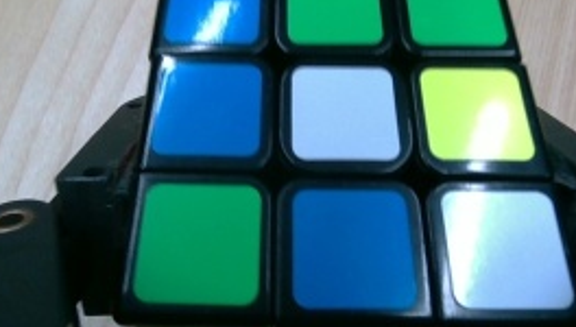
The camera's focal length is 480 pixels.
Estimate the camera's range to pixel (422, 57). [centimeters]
about 7.8 cm

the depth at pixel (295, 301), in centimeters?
about 6.3 cm

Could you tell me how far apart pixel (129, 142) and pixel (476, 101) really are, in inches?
about 2.3 in

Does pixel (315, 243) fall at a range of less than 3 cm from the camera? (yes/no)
no

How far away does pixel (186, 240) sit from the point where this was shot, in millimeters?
about 66 mm

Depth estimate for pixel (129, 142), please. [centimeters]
about 8.2 cm

